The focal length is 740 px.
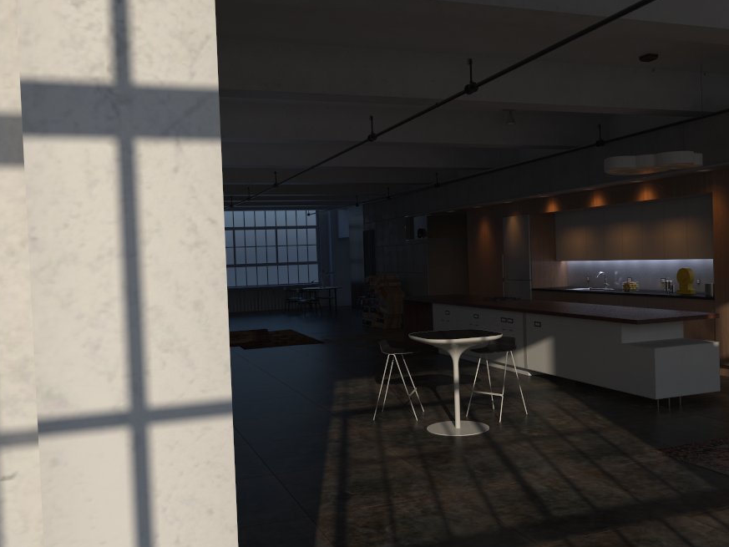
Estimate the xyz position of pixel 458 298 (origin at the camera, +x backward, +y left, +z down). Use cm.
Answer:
(-1296, -166, 44)

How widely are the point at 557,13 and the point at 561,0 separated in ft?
0.31

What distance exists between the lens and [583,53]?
329 inches

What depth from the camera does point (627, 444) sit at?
646cm

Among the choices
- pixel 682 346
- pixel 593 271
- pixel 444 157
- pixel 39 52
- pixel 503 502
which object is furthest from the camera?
pixel 444 157

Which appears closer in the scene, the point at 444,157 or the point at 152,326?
the point at 152,326

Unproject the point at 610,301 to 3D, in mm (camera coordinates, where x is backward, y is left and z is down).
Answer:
(-11732, -3935, 455)

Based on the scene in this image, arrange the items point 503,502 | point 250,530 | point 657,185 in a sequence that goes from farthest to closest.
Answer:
point 657,185 > point 503,502 > point 250,530

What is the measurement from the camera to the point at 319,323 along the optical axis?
66.0 feet

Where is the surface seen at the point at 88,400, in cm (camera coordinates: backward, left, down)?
(-159, 59, 27)

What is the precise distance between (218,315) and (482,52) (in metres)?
7.18

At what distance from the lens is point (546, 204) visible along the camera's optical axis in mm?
13321

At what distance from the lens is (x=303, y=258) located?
89.5 ft

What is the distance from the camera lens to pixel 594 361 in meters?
8.77

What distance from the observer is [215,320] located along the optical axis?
168 cm

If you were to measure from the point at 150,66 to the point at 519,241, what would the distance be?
42.5 ft

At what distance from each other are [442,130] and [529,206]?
3.25 metres

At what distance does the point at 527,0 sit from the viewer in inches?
207

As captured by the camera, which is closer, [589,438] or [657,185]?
[589,438]

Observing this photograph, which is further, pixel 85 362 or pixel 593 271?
pixel 593 271

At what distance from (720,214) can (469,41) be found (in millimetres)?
4296

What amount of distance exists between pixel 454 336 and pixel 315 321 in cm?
1411

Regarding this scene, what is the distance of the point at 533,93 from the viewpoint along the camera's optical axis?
8600 mm
